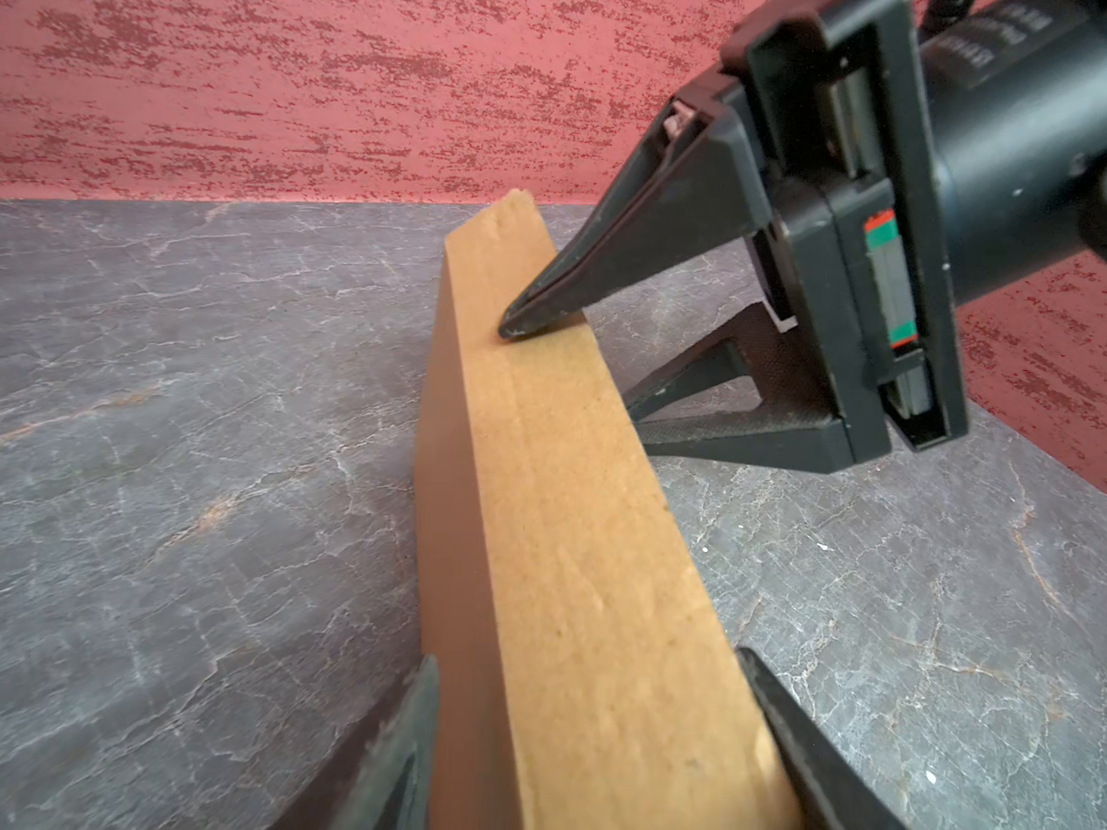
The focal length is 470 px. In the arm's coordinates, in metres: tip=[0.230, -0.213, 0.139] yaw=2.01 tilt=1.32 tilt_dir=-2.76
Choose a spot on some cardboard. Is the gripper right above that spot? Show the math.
Cardboard: pixel (602, 724)
Spot straight below the gripper: (577, 682)
Offset right in the picture ≈ -0.001 m
Offset up in the picture ≈ -0.013 m
Picture right, in the arm's axes = (cos(yaw), sin(yaw)) = (cos(2.01), sin(2.01)) = (-0.425, 0.905)
Picture up, in the arm's axes = (-sin(yaw), cos(yaw)) = (-0.905, -0.425)
Move = offset right * picture right + offset up * picture up = -0.001 * (-0.425, 0.905) + (-0.013) * (-0.905, -0.425) = (0.012, 0.005) m
Target = tip + move = (0.230, -0.213) + (0.012, 0.005) = (0.242, -0.208) m
Length of the move = sqrt(0.012^2 + 0.005^2) = 0.013 m
Lined up (within 0.02 m)? 0.013 < 0.02, so yes
